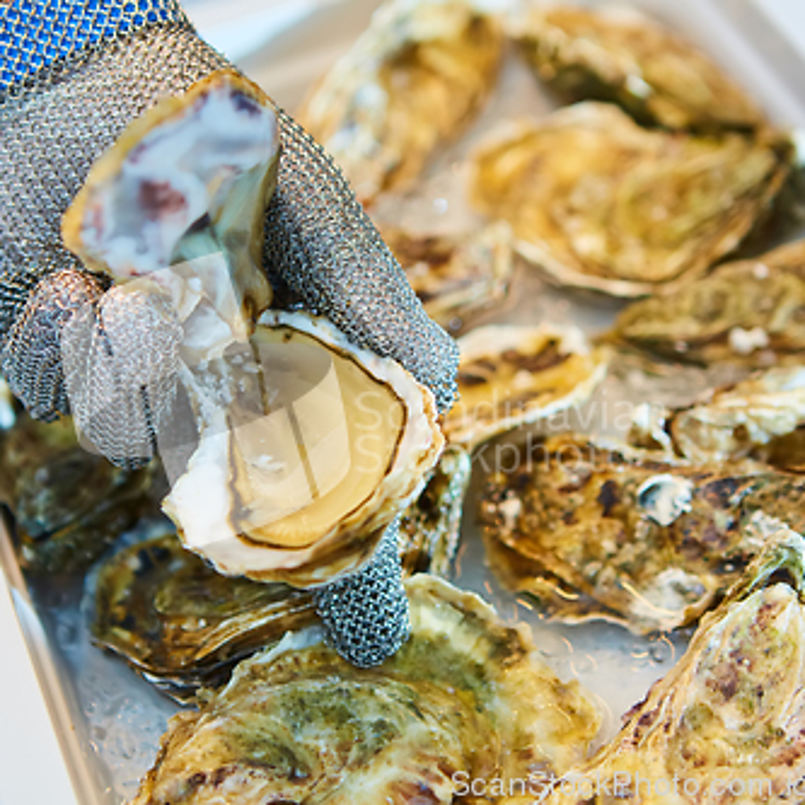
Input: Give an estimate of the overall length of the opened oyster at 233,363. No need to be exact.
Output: Approx. 13cm.
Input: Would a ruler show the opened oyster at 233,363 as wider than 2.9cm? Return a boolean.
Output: True
